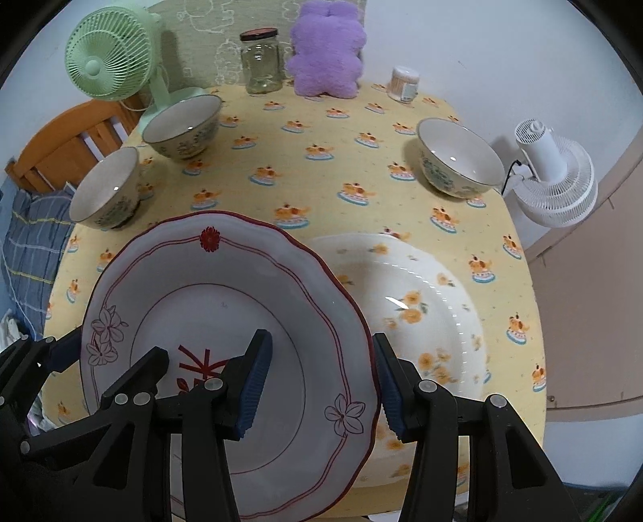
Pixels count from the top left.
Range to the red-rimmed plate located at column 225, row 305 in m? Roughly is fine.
0.13 meters
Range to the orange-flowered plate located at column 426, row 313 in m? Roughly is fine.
0.20 meters
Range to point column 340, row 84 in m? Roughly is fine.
0.35 meters
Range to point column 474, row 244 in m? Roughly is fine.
0.26 meters
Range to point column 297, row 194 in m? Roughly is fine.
0.28 meters
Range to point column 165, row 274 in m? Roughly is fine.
0.12 meters
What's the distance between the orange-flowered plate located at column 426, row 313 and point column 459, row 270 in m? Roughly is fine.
0.09 meters
